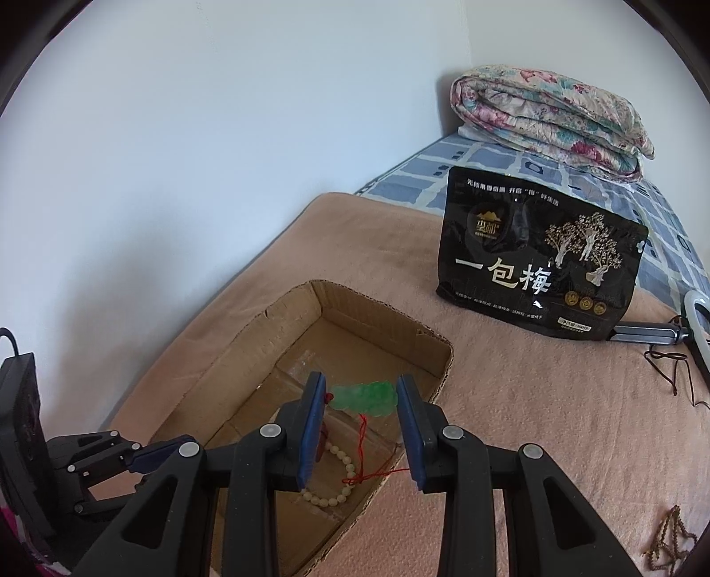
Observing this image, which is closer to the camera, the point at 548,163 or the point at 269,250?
the point at 269,250

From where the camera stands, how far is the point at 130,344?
28.9 centimetres

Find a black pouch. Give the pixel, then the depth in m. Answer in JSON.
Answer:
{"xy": [538, 262], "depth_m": 0.232}

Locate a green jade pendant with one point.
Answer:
(364, 396)

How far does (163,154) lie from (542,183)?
769mm

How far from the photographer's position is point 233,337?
12.60 inches

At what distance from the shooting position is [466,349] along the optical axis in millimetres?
267

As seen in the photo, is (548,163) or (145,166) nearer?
(145,166)

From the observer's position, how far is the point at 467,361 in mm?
257

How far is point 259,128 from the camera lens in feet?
1.09

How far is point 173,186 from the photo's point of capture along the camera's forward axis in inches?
10.70

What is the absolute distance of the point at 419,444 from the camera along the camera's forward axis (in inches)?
2.91

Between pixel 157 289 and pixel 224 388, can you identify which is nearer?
pixel 224 388

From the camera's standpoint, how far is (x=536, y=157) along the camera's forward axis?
0.64 meters

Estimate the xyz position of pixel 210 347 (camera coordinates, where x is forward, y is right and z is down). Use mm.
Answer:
(314, -190, 51)

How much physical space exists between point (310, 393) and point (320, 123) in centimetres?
49.4

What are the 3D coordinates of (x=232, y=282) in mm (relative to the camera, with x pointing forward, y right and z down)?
(386, -191, -39)

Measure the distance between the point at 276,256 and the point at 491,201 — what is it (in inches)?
12.50

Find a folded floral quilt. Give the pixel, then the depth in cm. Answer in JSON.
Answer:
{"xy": [550, 118], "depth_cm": 53.6}

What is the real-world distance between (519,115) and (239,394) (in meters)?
1.01
